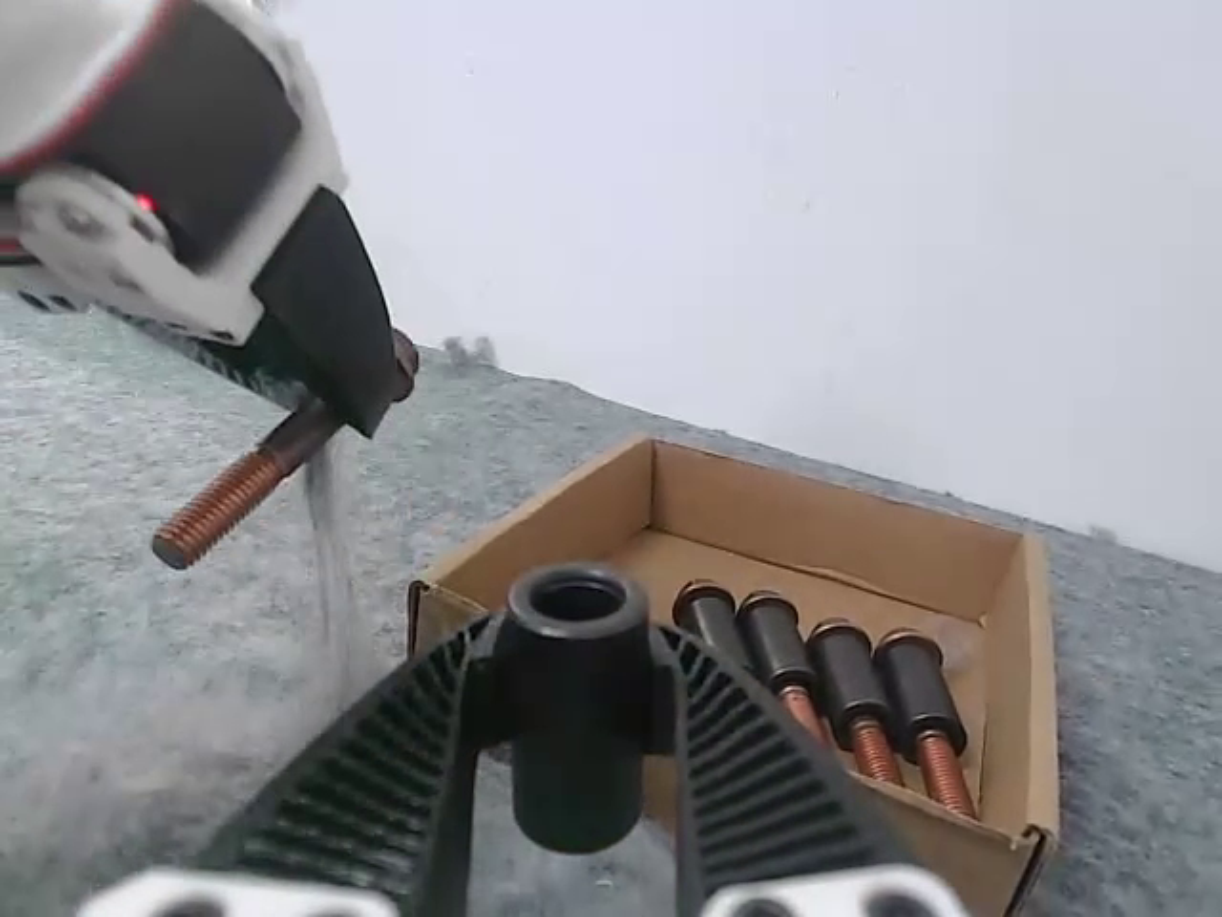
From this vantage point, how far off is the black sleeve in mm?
110 mm

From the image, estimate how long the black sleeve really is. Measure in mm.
39 mm

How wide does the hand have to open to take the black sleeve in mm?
20 mm

